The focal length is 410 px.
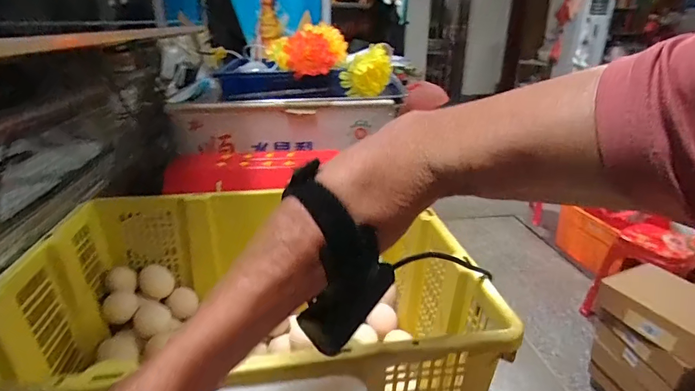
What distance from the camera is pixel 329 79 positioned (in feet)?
2.64

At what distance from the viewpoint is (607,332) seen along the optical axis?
1.39 m

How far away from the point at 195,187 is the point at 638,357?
1.41 m

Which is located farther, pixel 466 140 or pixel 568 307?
pixel 568 307

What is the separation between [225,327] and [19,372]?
12.79 inches

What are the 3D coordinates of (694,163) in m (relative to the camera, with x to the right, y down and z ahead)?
(0.144, -0.013, 0.171)

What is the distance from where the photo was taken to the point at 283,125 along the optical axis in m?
0.80

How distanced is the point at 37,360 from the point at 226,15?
1.47 metres

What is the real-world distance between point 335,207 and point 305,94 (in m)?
0.65

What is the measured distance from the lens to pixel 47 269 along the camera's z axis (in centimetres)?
47.1

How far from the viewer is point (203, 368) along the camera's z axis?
19.5 cm

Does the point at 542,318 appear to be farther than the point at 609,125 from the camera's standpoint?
Yes

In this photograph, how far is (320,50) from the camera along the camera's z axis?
809 mm

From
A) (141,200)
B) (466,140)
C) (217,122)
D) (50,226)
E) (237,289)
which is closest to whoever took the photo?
(237,289)

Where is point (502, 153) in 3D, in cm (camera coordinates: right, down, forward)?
(8.4, -2.2, 22.3)

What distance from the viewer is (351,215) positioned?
0.767 ft

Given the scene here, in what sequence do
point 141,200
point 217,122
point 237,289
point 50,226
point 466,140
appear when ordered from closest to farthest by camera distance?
point 237,289 < point 466,140 < point 50,226 < point 141,200 < point 217,122

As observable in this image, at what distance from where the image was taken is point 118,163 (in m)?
0.74

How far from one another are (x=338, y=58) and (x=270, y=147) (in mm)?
230

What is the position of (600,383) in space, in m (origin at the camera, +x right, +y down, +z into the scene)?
(0.913, 0.677, 1.491)

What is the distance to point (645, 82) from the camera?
17.9 cm

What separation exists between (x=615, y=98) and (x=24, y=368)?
52.4 centimetres

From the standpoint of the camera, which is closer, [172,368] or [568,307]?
[172,368]
